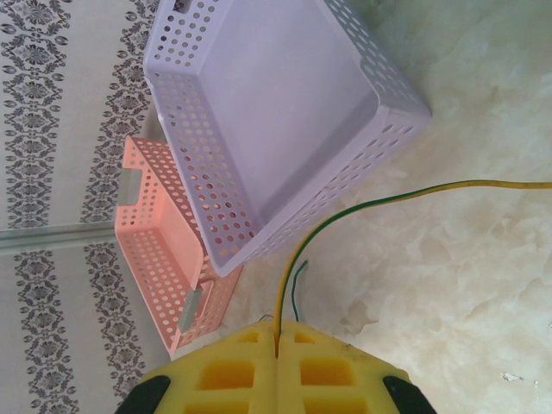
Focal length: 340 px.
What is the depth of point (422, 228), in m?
0.27
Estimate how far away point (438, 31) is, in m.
0.25
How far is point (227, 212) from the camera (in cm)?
41.1
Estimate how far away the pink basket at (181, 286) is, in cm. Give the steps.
Real span ≈ 33.7 cm
Edges: (127, 138), (213, 330)
Span in pixels = √((213 - 127)² + (330 - 138)²) = 210 px
Distance = focal length · real span / span in pixels = 340 · 33.7 / 210 = 54.6 cm
